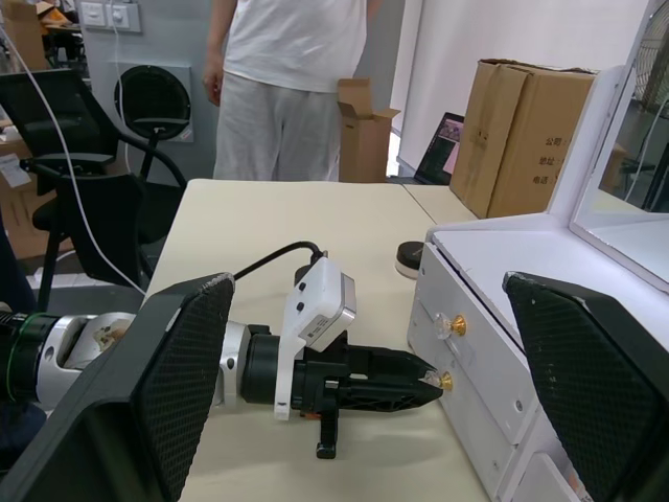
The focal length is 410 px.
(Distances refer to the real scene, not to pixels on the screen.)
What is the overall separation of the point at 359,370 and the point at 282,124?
1019 millimetres

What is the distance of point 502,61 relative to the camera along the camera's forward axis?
65.3cm

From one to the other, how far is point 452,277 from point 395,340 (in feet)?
0.41

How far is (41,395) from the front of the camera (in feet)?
0.84

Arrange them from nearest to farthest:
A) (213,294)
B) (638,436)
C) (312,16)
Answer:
(638,436), (213,294), (312,16)

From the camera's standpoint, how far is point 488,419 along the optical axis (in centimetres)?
25.3

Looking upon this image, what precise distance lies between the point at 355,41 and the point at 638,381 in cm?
119.3

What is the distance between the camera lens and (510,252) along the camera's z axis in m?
0.31

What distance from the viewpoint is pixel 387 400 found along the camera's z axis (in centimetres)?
28.2

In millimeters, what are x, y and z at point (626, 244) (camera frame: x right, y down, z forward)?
(221, -3, 308)

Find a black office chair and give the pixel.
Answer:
(94, 157)

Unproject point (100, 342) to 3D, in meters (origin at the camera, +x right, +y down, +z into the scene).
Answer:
(-0.154, 0.062, 0.267)

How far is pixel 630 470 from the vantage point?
0.209 feet

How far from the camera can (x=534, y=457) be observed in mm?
223

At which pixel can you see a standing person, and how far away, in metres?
(289, 83), 1.096 metres

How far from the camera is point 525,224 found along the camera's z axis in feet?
1.14

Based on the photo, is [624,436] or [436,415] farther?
[436,415]

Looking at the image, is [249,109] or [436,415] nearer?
[436,415]

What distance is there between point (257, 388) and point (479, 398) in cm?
14.4
